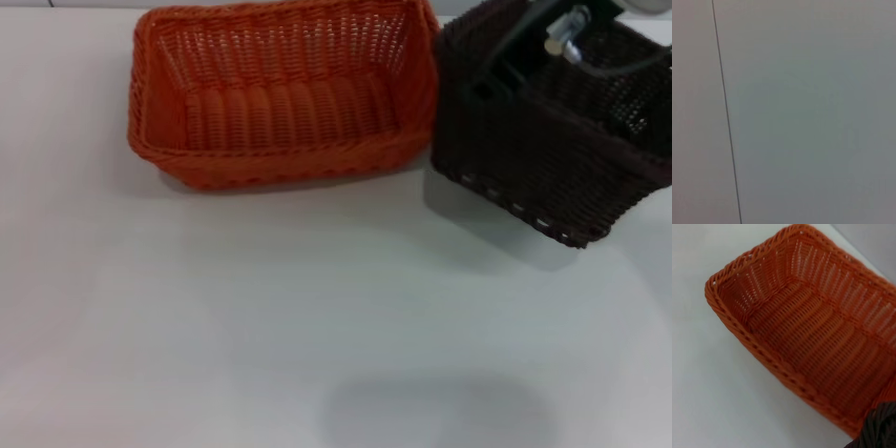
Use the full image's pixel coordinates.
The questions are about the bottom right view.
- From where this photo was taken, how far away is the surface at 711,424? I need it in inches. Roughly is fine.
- approx. 15 in
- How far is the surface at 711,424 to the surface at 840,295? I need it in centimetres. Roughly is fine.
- approx. 27 cm
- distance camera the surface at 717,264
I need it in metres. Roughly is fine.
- approx. 0.50 m
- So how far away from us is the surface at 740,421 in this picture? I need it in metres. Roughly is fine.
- approx. 0.37 m
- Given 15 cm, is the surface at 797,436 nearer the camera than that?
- no
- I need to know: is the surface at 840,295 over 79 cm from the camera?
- no
